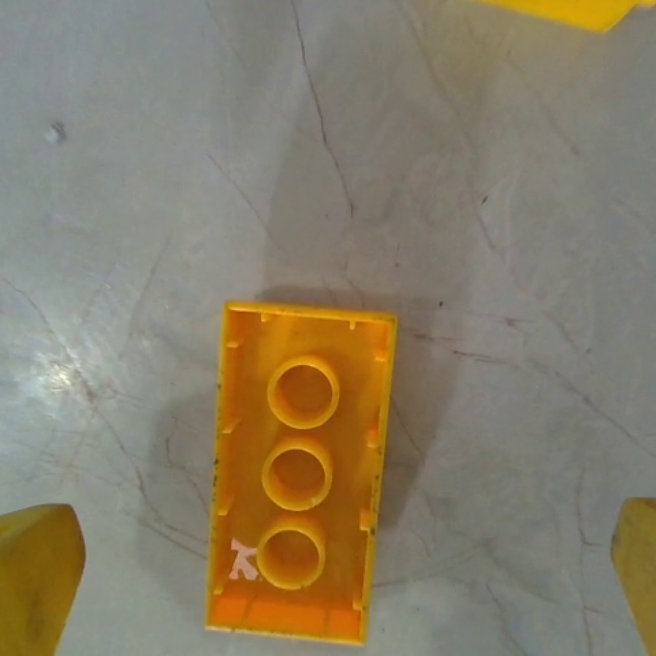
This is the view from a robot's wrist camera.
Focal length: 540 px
Prompt: Euclidean distance, fingertips → the upside-down yellow brick located at (301, 477)? Report lengths in millimetres.
Response: 14 mm

